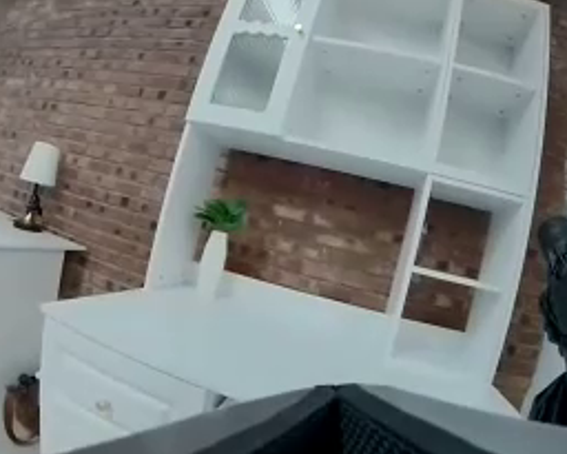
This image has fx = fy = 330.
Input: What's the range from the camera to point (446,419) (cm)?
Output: 8.0 centimeters.
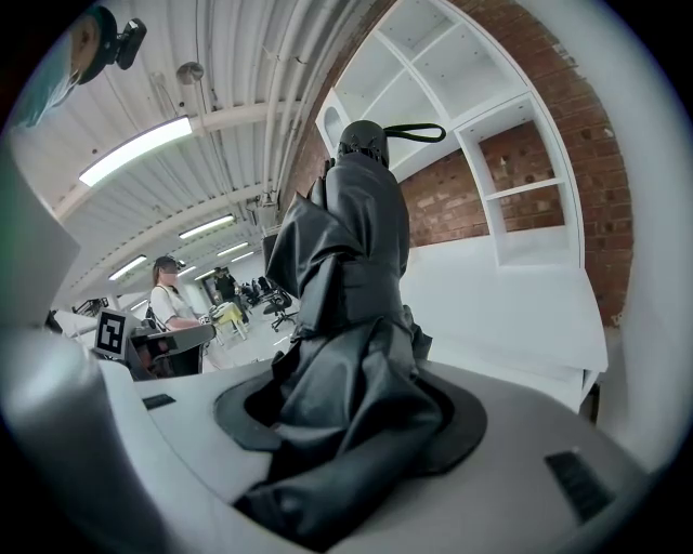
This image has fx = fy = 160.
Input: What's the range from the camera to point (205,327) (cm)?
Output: 19.8 centimeters.
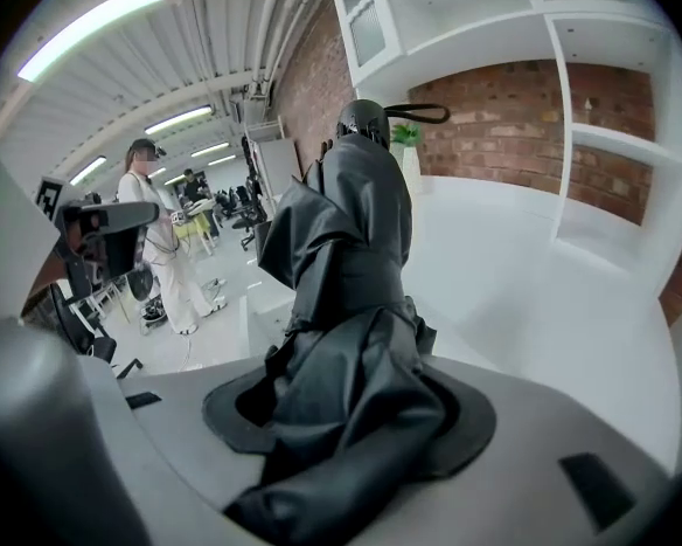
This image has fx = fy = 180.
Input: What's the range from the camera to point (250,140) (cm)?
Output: 220.4 centimeters.
